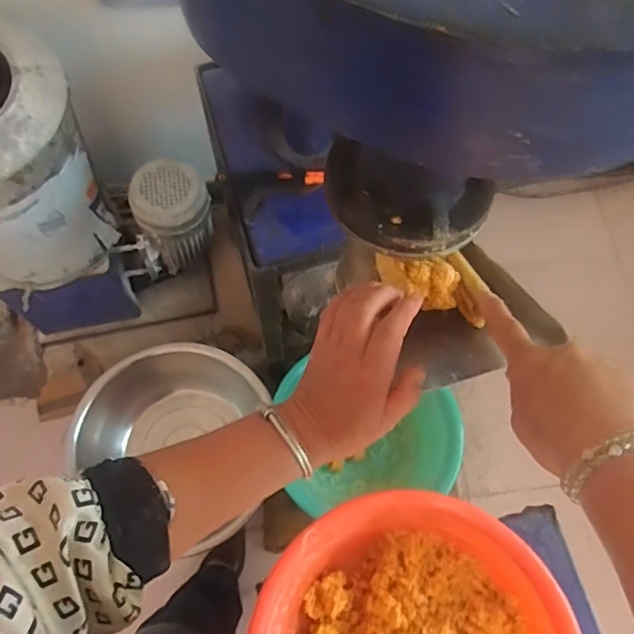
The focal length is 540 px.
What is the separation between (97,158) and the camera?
141.5 cm

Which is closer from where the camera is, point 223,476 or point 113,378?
point 223,476

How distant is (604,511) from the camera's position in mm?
295

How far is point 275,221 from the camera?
0.881 meters

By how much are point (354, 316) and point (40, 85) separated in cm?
77.8

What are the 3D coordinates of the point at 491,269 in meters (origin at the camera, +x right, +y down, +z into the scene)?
(0.153, -0.042, 0.474)

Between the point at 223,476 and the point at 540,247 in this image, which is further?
the point at 540,247

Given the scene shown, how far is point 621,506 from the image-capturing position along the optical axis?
0.289 meters

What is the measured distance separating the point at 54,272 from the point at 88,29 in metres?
0.557

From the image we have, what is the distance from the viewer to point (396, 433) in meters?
1.441

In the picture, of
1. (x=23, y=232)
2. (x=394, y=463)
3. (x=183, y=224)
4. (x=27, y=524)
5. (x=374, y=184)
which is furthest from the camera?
(x=394, y=463)

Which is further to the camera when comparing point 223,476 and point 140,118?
point 140,118

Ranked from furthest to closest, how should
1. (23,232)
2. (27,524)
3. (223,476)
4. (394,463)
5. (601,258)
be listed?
(601,258) → (394,463) → (23,232) → (223,476) → (27,524)

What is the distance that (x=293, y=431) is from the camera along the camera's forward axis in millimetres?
413

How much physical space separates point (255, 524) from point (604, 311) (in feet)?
3.953

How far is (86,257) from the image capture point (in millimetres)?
1217

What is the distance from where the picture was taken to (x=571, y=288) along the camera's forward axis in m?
1.738

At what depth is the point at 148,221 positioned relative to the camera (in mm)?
1250

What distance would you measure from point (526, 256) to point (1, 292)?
5.202 ft

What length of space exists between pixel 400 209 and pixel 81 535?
0.318 meters

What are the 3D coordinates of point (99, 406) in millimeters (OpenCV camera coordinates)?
(-541, 222, 1345)

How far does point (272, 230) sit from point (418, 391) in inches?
20.45

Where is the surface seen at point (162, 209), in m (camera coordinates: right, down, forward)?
(-0.357, -0.249, 1.249)
